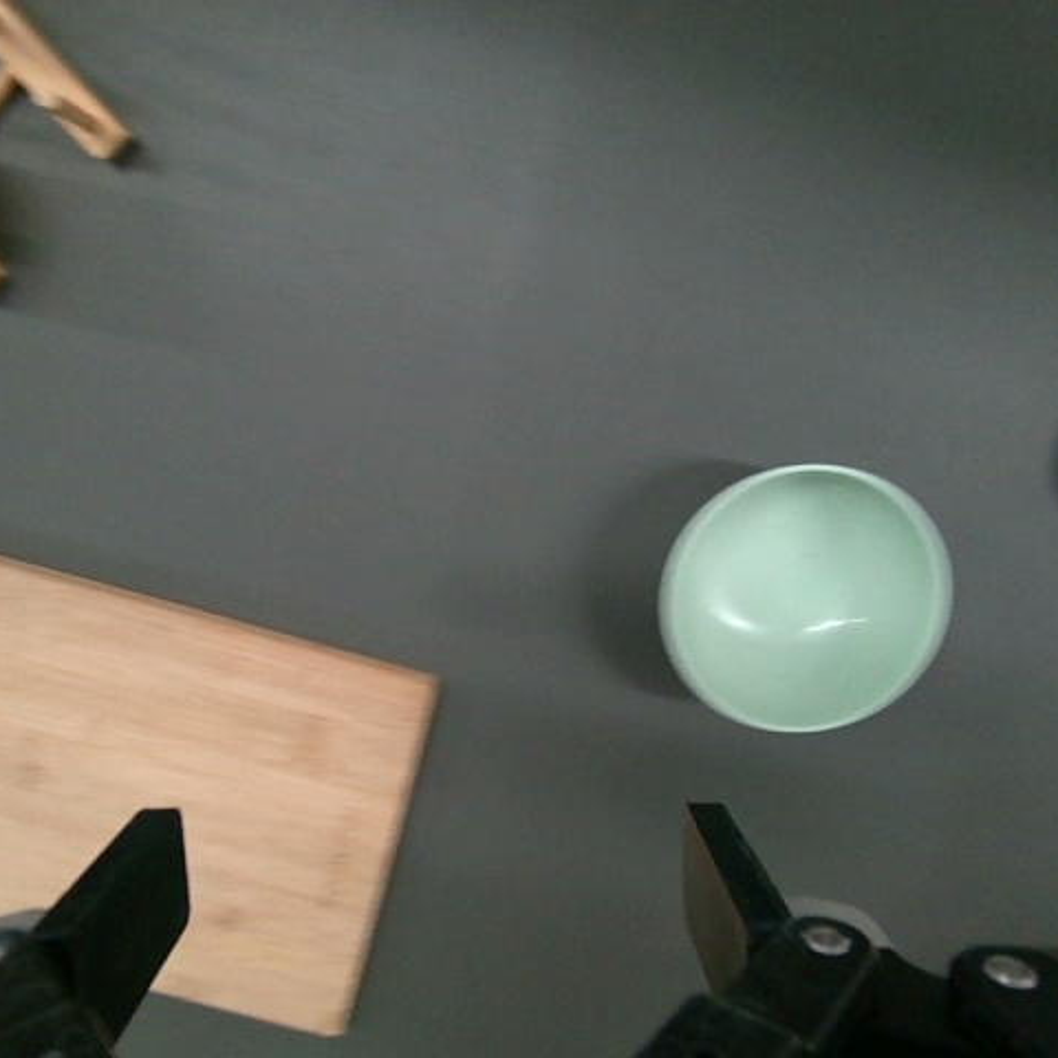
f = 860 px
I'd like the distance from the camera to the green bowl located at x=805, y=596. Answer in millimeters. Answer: 459 millimeters.
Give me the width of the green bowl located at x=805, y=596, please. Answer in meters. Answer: 0.139 meters.
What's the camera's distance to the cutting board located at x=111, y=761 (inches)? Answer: 19.3 inches.
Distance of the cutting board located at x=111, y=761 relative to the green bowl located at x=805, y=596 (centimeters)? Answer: 40.1 centimeters.
